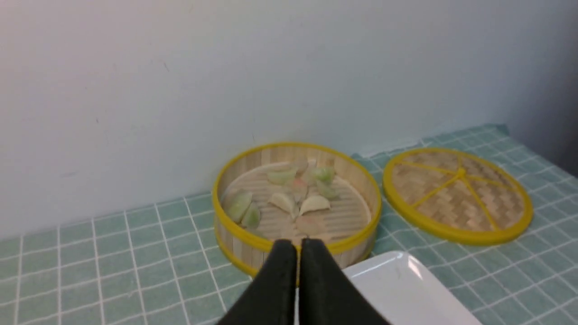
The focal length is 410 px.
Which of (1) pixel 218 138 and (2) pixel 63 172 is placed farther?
(1) pixel 218 138

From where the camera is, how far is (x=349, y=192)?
0.689 meters

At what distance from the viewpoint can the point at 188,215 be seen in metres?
0.672

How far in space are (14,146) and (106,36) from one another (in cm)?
19.2

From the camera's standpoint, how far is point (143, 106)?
579mm

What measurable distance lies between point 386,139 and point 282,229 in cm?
36.0

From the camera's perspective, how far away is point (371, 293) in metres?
0.557

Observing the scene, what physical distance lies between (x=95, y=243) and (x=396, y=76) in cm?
58.1

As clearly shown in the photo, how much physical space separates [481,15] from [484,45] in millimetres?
72

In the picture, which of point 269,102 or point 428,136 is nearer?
point 269,102

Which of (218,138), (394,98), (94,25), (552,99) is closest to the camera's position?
(94,25)

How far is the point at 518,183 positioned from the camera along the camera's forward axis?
766mm

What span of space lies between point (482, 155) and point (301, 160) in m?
0.440

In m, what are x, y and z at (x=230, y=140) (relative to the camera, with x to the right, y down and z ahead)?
(-0.100, -0.045, 0.678)

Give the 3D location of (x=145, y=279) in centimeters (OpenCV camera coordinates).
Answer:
(-19.9, 15.4, 56.2)

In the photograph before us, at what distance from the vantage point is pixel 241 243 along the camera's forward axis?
550 millimetres

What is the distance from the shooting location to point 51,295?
530mm

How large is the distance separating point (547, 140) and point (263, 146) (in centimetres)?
89.7

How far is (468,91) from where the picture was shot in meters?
0.879

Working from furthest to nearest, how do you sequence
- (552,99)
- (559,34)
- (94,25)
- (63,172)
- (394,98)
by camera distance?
(552,99) → (559,34) → (394,98) → (63,172) → (94,25)

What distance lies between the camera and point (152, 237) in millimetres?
627

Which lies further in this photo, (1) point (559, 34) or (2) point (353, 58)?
(1) point (559, 34)

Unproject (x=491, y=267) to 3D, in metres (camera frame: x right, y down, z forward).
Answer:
(0.306, 0.153, 0.626)
